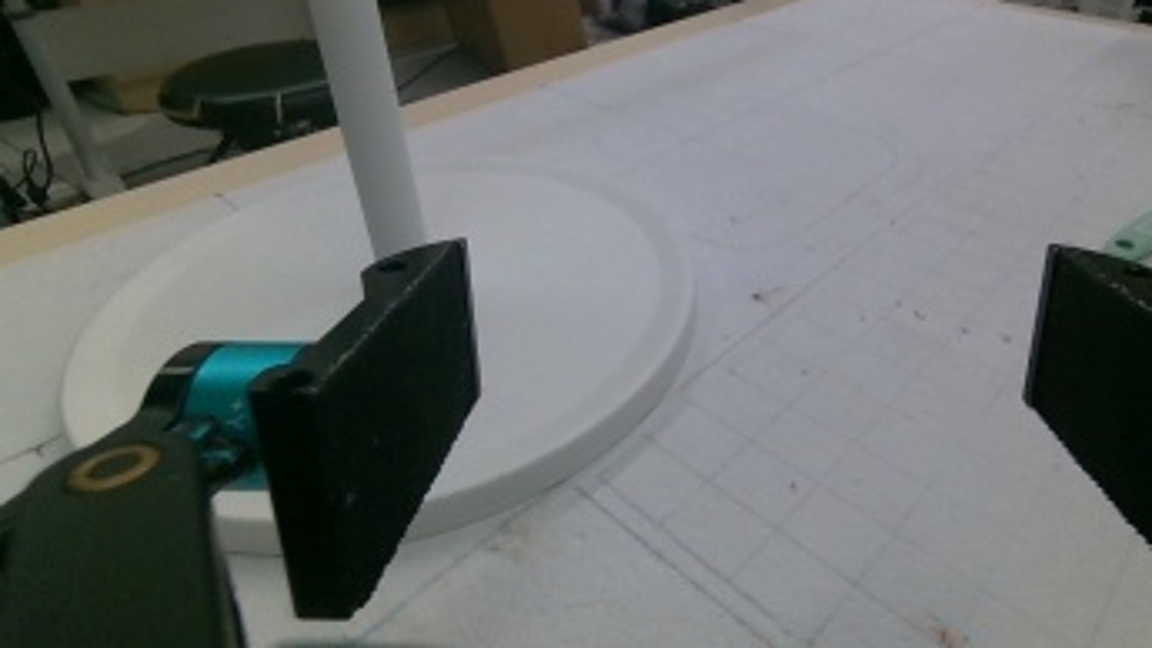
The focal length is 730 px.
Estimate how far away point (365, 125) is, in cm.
22.7
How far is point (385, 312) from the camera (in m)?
0.08
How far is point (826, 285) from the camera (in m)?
0.28
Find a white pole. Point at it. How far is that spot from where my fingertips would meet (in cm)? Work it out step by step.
Where the fingertips would meet: pixel (743, 295), depth ≈ 11.4 cm
White pole: pixel (348, 31), depth ≈ 21.3 cm
Forward = object depth - fingertip depth = 21.3 - 11.4 = 9.9 cm
Right of the fingertips ≈ -10.8 cm
Down from the fingertips ≈ -7.1 cm
Total distance = √(forward² + right² + down²) = √(9.9² + (-10.8)² + (-7.1)²) = 16.3 cm
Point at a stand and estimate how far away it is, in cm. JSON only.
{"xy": [525, 298], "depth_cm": 26.0}
